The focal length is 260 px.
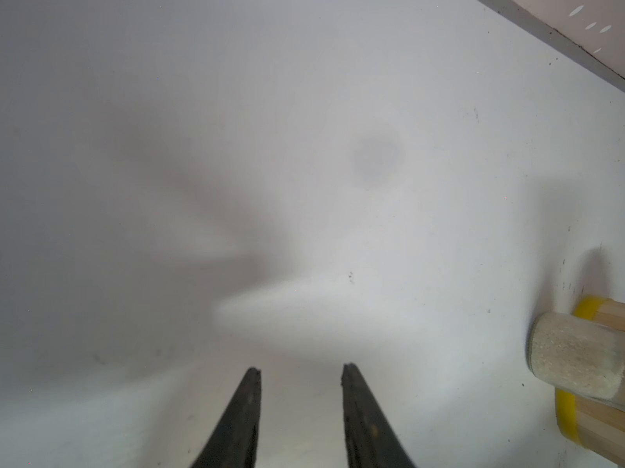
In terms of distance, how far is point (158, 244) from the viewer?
0.096 meters

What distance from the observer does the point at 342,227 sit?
0.460 ft

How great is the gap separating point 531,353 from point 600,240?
215mm

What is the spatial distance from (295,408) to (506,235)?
214 mm

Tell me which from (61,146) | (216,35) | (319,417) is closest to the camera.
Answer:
(61,146)

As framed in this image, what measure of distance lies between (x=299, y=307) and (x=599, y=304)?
1.246 feet

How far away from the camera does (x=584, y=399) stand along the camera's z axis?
0.290 m

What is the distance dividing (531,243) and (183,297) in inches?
11.68

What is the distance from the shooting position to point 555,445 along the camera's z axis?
0.312 meters

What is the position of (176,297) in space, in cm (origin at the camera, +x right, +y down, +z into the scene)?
(-5.4, 2.3, 10.0)

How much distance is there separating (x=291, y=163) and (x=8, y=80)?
0.318ft

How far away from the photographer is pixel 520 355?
25.7 cm

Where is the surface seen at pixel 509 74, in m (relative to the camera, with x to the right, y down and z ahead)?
(0.164, -0.126, 0.228)

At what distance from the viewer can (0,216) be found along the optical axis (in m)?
0.073

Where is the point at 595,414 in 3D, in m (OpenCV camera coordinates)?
(0.284, 0.170, 0.284)

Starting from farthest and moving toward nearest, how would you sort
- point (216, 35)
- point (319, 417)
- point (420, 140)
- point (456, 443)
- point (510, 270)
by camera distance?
point (510, 270), point (456, 443), point (420, 140), point (319, 417), point (216, 35)

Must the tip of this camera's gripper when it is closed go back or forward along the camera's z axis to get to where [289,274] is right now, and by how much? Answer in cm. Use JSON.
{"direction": "forward", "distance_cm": 2.9}

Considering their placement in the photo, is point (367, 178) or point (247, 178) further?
point (367, 178)

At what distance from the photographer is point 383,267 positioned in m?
0.156

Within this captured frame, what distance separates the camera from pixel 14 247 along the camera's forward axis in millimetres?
75

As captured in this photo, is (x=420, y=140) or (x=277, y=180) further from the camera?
(x=420, y=140)

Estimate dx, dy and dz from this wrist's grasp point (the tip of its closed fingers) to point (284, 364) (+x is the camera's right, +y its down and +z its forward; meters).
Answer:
(-0.008, 0.010, 0.031)

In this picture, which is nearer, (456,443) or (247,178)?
(247,178)

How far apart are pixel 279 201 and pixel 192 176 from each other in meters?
0.038

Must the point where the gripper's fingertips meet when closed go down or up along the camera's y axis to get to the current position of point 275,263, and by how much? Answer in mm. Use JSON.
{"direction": "up", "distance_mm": 36}

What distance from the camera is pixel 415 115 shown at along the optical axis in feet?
0.552

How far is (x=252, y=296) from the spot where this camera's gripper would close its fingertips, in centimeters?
3.8
